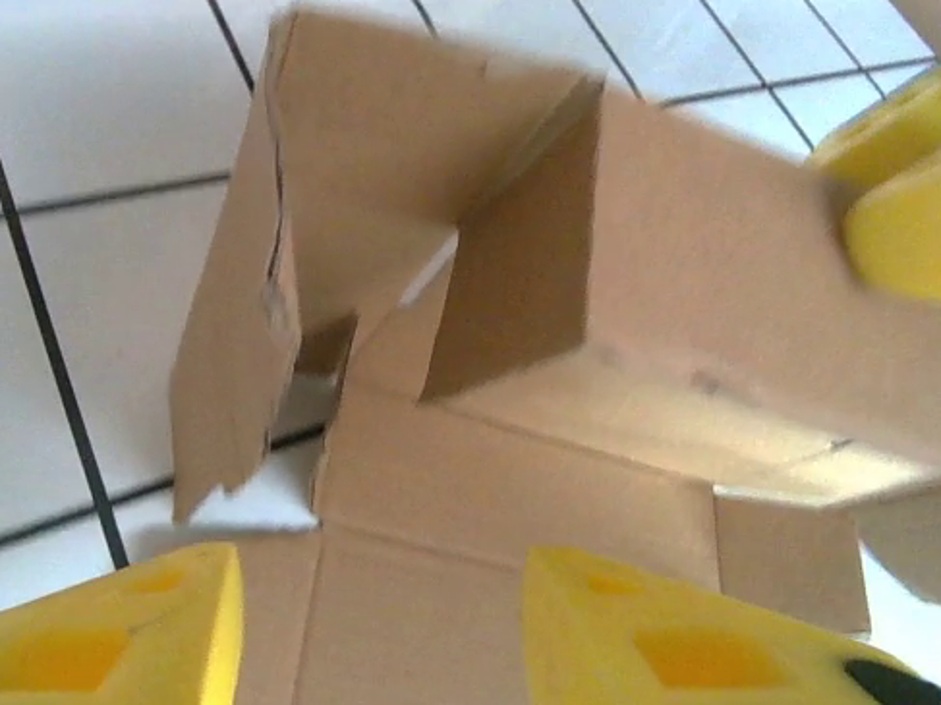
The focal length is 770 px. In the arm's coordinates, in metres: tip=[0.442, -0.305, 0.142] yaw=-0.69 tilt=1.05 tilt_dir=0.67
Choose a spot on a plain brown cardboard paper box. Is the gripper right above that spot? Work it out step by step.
Plain brown cardboard paper box: at (391, 136)
Where the gripper would land: (201, 681)
Offset right in the image ≈ 0.005 m
Offset up in the image ≈ 0.080 m
Image right, in the arm's axes = (cos(yaw), sin(yaw)) = (cos(-0.69), sin(-0.69)) = (0.771, -0.637)
Image up, in the arm's axes = (-sin(yaw), cos(yaw)) = (0.637, 0.771)
Move = offset right · image right + offset up · image up = 0.005 · (0.771, -0.637) + 0.080 · (0.637, 0.771) = (0.055, 0.058) m
Target = tip + move = (0.442, -0.305) + (0.055, 0.058) = (0.497, -0.247) m
Length of the move = √(0.055² + 0.058²) = 0.080 m
Lined up (within 0.02 m)? 0.080 ≥ 0.02, so no
